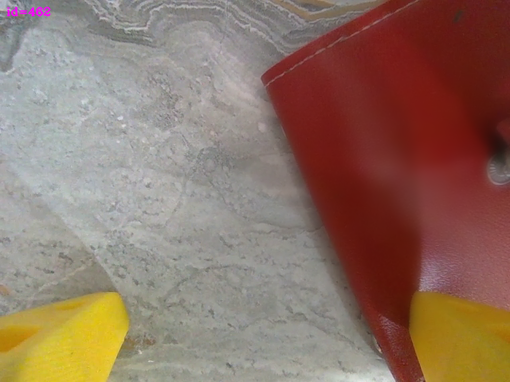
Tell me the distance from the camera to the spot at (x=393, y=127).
~81 millimetres.
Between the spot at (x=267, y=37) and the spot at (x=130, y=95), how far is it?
~44 millimetres.
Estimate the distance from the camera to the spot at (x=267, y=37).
~93 millimetres.
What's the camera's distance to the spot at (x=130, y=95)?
~90 millimetres.
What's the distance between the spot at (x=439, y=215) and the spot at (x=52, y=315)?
~100 millimetres.
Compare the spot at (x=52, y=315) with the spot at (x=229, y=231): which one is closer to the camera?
The spot at (x=52, y=315).
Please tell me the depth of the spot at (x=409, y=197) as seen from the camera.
~82 millimetres.
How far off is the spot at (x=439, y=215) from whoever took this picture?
~82 millimetres.
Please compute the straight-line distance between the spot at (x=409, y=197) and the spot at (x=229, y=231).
~51 millimetres.
